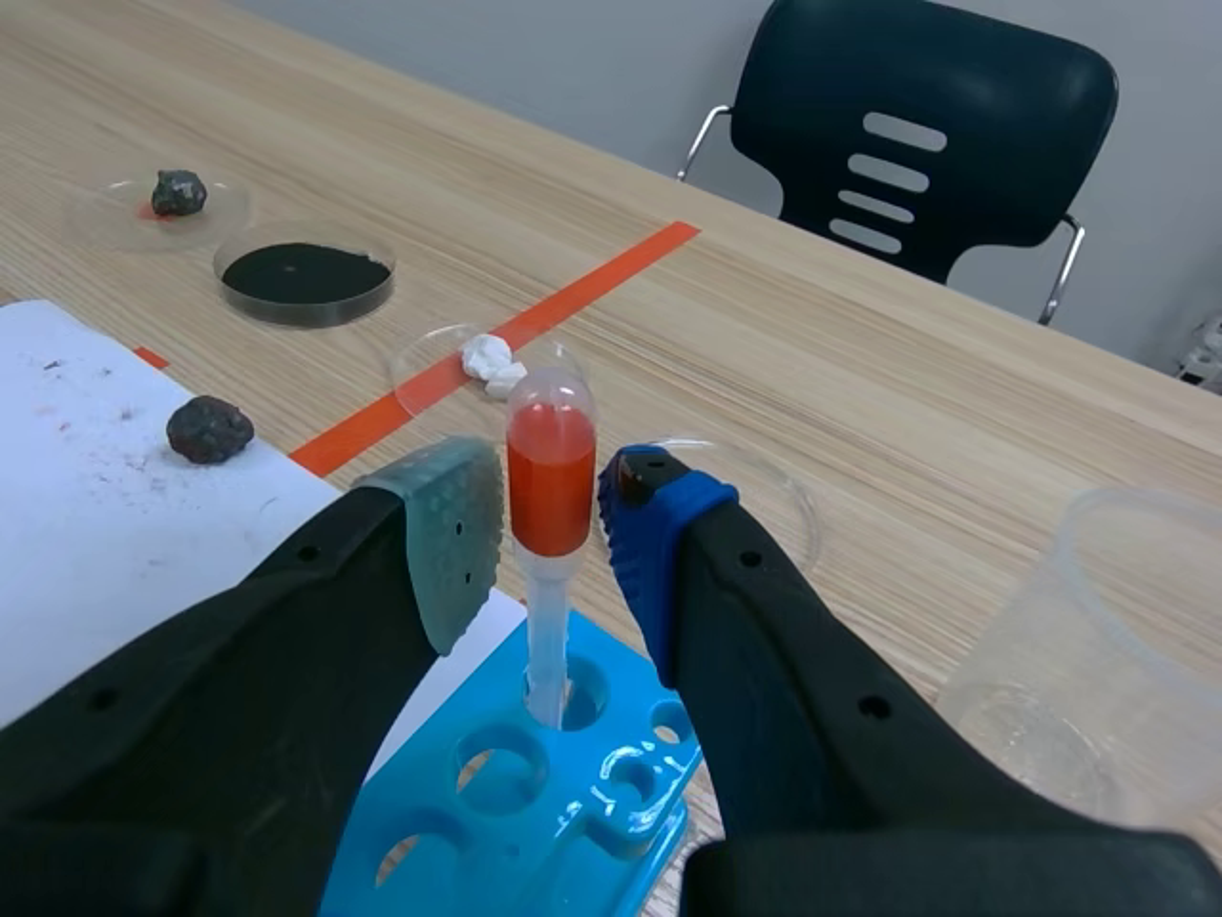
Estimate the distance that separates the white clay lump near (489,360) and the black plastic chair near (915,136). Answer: 83.6 centimeters
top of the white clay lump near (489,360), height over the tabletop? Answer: 1.6 centimeters
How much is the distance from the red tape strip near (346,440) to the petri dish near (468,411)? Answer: 5.3 centimeters
